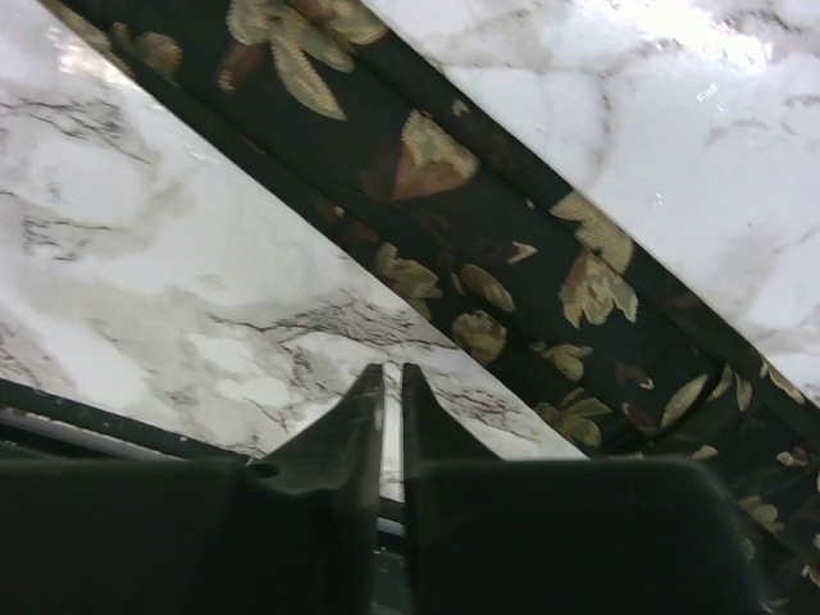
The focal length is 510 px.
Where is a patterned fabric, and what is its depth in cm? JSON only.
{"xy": [303, 89], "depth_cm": 12.3}
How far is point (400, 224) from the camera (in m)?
0.14
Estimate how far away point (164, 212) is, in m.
0.15
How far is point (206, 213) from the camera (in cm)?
15.1
